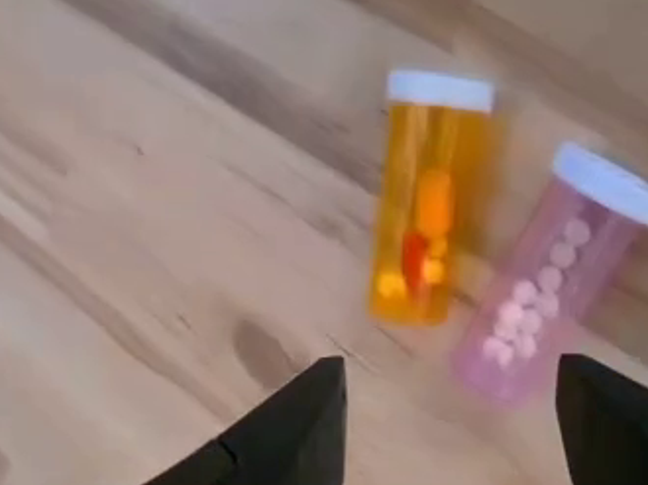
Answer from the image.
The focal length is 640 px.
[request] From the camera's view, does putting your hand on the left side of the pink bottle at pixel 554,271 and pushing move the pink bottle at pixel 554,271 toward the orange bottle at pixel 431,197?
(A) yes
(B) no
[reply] B
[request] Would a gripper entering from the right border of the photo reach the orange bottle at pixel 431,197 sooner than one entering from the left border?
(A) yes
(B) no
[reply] A
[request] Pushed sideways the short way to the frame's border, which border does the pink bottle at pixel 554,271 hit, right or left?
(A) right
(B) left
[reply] A
